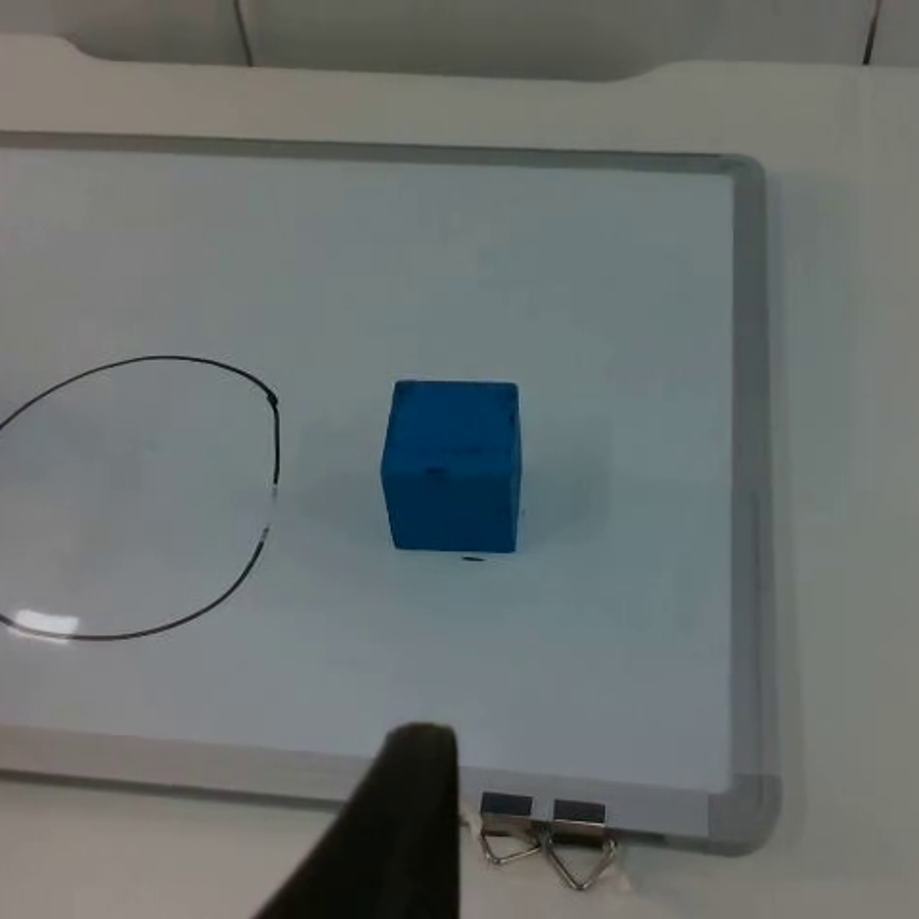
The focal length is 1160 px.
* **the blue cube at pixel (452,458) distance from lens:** 428 millimeters
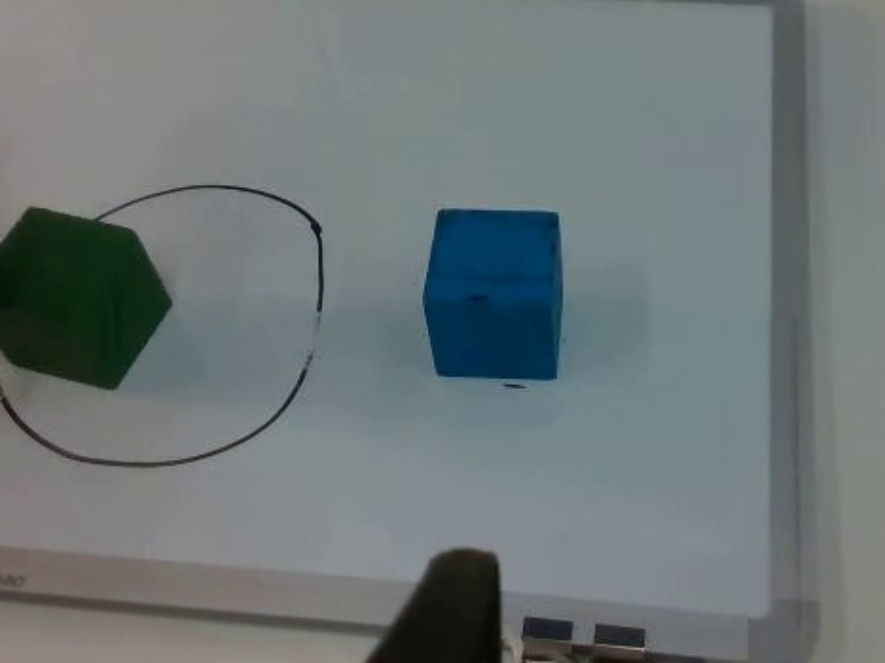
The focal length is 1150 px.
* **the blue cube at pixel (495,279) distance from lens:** 429 millimeters
